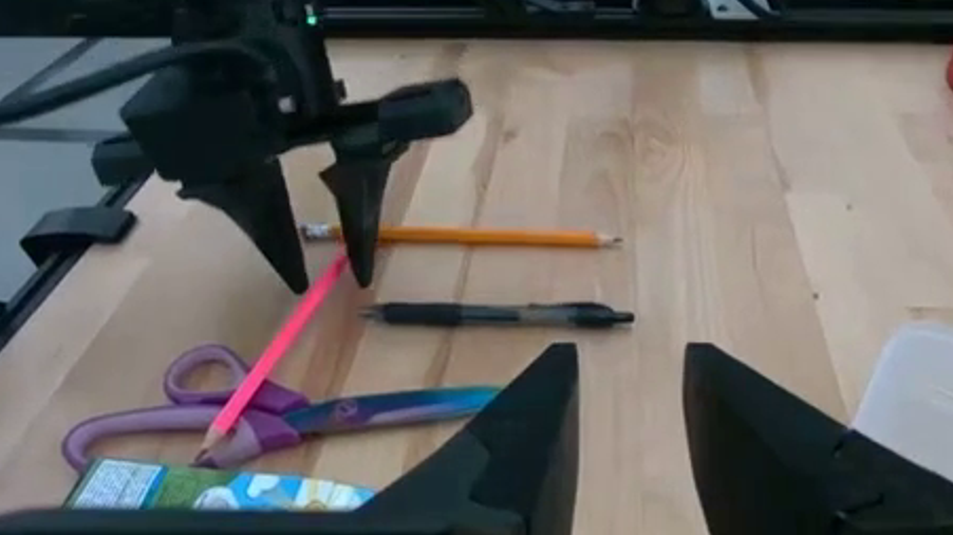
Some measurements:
Prompt: Which way could the black pen at (436, 314) slide in the image and risk hitting the scissors at (279, 417), right or left?
Response: left

Prompt: Shifting the gripper to the camera's right: is that moving closer to the black pen at (436, 314)?
Response: no

Prompt: Hand placement for shoving the scissors at (279, 417) away from the gripper: left or right side of it, from the camera's view?
Response: right

Prompt: Rejecting the object shown higher in the frame, which of the orange pencil at (398, 235) or the scissors at (279, 417) would be chosen?
Response: the scissors

